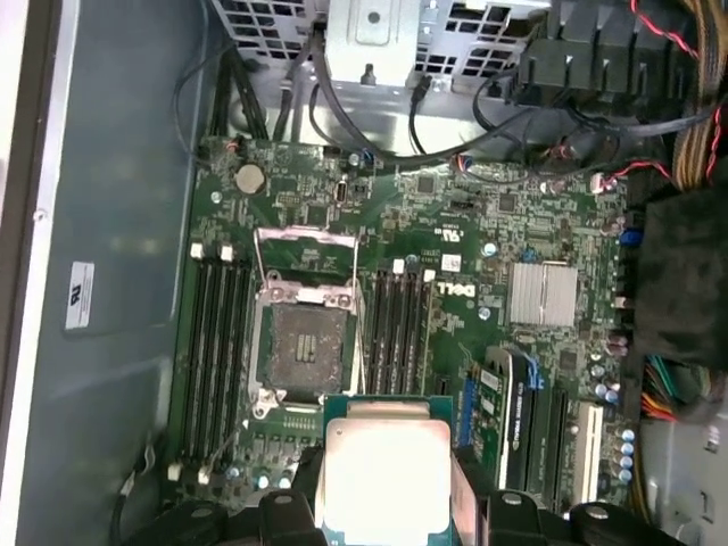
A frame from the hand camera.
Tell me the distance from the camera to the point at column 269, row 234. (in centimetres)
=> 26.4cm.
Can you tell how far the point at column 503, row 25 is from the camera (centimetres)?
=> 26.3cm.
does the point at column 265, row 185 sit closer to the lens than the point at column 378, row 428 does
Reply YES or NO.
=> NO.
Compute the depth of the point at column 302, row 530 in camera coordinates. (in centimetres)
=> 9.3cm.
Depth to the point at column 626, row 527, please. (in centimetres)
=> 9.7cm.
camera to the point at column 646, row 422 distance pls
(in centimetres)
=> 29.7cm.
